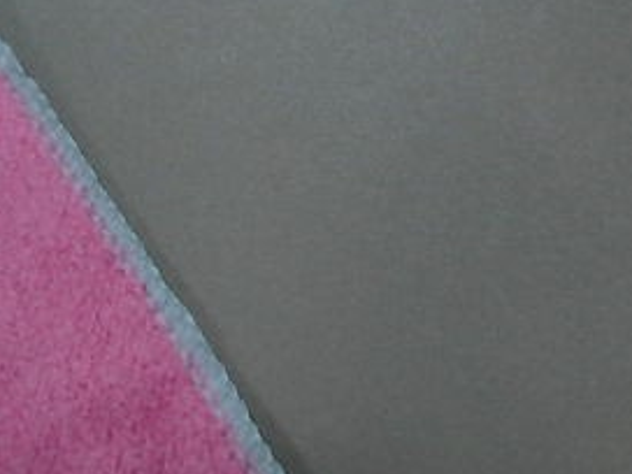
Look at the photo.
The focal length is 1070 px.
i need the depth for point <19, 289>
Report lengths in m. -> roughly 0.206 meters
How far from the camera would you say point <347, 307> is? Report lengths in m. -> roughly 0.190 meters
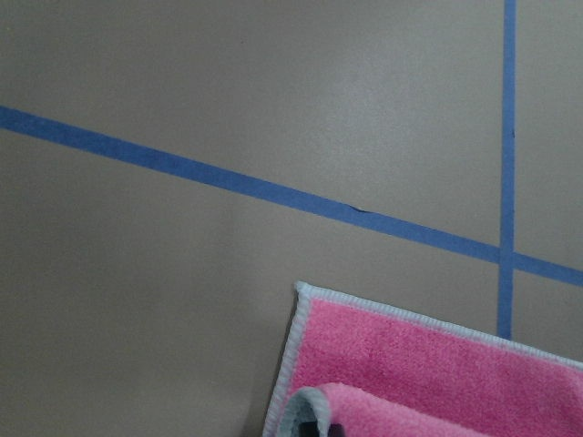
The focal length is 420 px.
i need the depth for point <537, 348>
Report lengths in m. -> roughly 0.241 meters
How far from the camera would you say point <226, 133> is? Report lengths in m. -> roughly 0.214 meters
